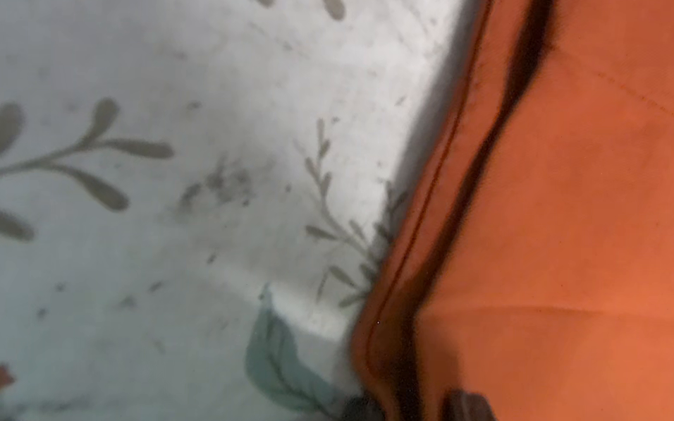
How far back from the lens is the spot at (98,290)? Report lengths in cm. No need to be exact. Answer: 8 cm
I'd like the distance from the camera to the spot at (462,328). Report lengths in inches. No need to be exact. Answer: 4 in
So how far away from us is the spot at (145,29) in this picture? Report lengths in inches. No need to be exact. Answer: 3 in
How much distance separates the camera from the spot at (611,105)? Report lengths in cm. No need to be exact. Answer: 9 cm
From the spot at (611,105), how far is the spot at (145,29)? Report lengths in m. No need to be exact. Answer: 0.09 m
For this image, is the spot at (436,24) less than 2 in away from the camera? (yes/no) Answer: No
